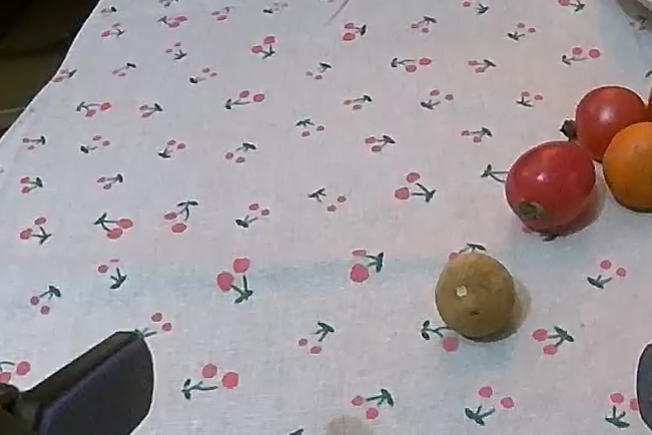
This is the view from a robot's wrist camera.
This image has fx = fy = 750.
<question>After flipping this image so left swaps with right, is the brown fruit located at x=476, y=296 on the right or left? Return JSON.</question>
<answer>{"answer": "left"}</answer>
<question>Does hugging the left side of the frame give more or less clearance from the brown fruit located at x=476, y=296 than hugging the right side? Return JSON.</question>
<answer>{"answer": "more"}</answer>
